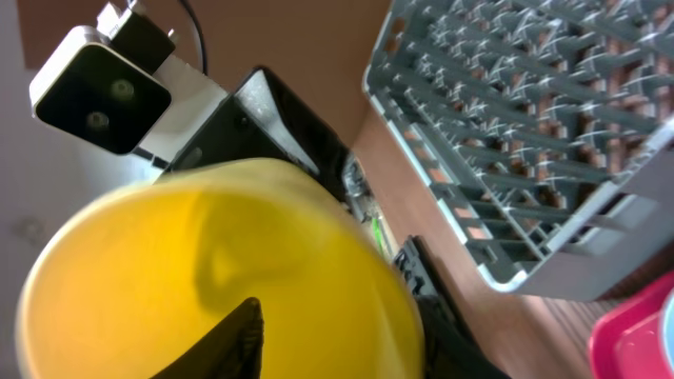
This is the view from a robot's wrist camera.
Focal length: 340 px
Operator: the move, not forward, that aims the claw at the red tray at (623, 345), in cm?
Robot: Needs 24.9 centimetres right and 17.3 centimetres down to point at the red tray.
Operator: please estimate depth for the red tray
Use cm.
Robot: 29.2 centimetres.
